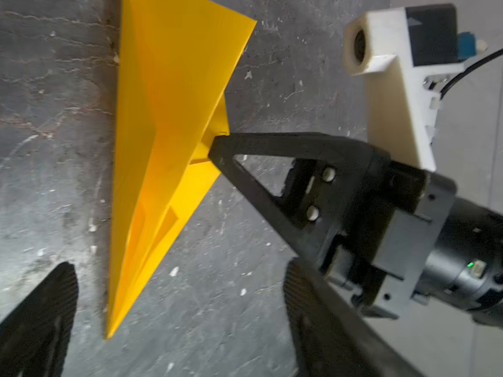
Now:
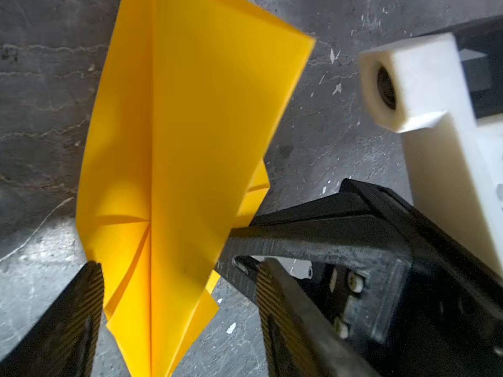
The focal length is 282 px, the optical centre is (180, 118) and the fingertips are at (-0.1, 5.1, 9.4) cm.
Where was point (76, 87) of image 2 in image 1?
[40, 47]
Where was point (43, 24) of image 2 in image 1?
out of view
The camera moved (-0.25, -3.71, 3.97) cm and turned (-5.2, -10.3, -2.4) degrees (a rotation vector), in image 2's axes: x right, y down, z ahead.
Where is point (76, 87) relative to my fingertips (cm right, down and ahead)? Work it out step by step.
Match in image 1: (40, 47)
Lens distortion: small, but non-square pixels can throw off triangulation
Depth by eye ≈ 10.5 cm
Right of the camera = (x - centre x) · depth / focal length = (76 - 180) · 10.5 / 282 = -3.9 cm
Down from the camera = (y - centre y) · depth / focal length = (87 - 118) · 10.5 / 282 = -1.2 cm
Offset = (right, down, depth) - fingertips = (-3.9, -1.2, 10.5) - (-0.1, 5.1, 9.4) = (-3.8, -6.3, 1.1) cm
Is that point where the fingertips would close? no
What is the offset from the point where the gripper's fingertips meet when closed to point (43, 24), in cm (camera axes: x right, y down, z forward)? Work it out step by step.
Match in image 1: out of view, so can't triangulate
Depth by eye ≈ 9.6 cm
Right of the camera ≈ -4.7 cm
Down from the camera ≈ -3.0 cm
Offset = (right, down, depth) - fingertips = (-4.7, -3.0, 9.6) - (-0.1, 5.1, 9.4) = (-4.6, -8.1, 0.2) cm
Is that point where the fingertips would close? no
